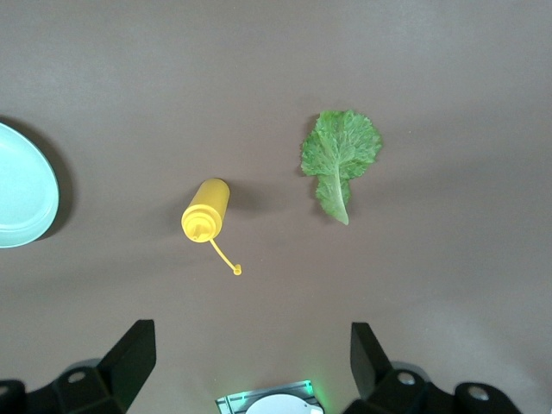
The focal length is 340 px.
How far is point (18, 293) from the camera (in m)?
0.567
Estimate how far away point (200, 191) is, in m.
0.464
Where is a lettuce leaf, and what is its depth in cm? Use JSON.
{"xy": [341, 146], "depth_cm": 49.5}
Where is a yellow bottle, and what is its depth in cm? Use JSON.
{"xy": [203, 215], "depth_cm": 38.5}
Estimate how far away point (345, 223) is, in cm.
51.9
